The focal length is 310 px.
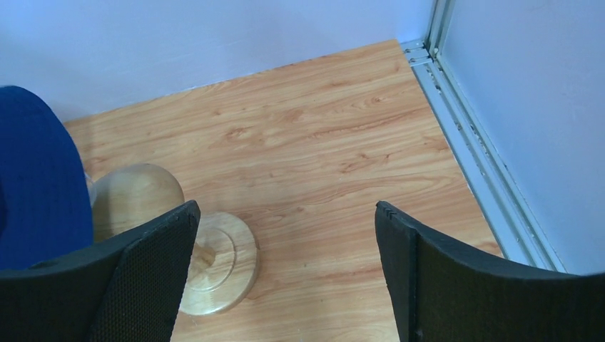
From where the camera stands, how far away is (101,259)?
77mm

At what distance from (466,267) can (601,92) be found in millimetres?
401

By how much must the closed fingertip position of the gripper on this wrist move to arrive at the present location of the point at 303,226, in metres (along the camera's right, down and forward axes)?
(0.012, 0.070, 0.331)

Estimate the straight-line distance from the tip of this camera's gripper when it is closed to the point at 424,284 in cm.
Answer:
7.4

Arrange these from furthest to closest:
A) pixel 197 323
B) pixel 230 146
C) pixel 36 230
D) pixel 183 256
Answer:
pixel 230 146 → pixel 197 323 → pixel 36 230 → pixel 183 256

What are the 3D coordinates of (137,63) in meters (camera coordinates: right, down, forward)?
(-0.320, -0.208, 0.600)

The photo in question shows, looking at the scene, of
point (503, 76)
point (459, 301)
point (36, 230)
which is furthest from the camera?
point (503, 76)

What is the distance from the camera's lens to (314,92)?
609 mm

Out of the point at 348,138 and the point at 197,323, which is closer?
the point at 197,323

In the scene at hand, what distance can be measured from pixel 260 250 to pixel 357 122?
281 mm

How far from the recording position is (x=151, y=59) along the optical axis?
1.958 feet

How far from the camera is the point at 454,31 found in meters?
0.58

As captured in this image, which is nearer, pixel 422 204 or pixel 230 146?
pixel 422 204

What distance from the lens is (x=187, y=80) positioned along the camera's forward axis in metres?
0.65

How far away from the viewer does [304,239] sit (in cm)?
47.1

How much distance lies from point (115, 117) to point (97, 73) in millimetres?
105

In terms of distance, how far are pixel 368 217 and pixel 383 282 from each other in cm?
9.6

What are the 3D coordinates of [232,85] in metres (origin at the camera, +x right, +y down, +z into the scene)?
(-0.143, -0.179, 0.657)

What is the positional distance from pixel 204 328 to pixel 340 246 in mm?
227

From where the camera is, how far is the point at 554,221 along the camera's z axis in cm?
43.5

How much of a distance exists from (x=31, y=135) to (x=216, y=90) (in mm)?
483

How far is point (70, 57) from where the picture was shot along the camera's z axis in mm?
566

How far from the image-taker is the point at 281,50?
2.059 ft

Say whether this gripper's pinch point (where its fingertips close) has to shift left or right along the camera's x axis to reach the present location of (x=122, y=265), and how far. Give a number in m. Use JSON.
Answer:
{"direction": "left", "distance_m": 0.043}

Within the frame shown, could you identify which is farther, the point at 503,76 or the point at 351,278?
the point at 503,76

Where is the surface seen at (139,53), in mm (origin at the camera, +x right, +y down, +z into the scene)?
(-307, -221, 583)

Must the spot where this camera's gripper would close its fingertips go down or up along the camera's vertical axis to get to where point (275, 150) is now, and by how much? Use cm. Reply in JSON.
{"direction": "up", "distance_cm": 5.3}
